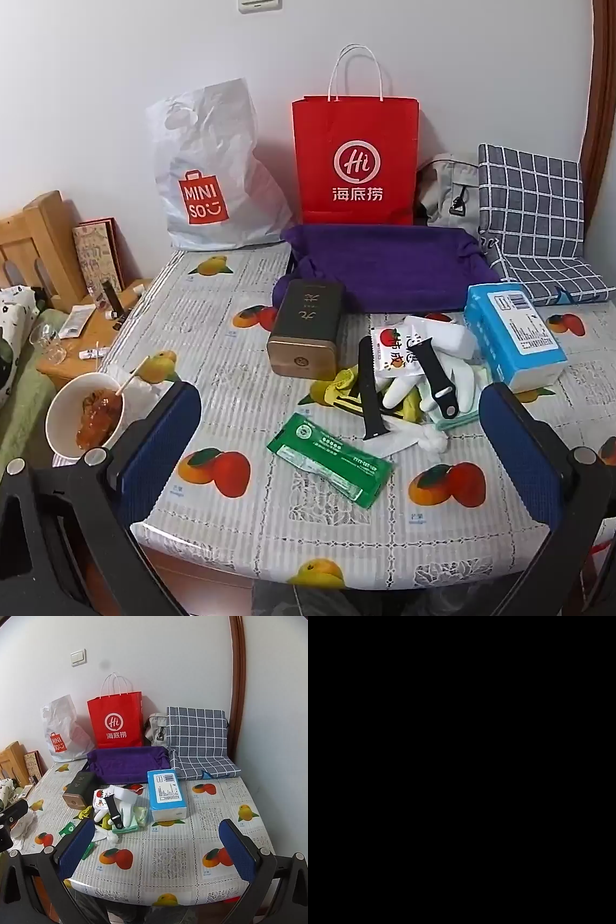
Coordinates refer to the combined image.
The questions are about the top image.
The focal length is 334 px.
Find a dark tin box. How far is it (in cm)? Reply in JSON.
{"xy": [306, 330], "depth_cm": 38.2}
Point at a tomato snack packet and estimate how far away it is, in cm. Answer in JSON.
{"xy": [392, 349], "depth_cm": 36.0}
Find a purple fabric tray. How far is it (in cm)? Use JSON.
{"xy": [389, 259], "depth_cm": 60.1}
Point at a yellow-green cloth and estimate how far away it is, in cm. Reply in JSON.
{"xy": [340, 385], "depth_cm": 36.6}
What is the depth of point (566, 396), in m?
0.354
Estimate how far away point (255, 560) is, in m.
0.225
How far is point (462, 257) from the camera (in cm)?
57.9
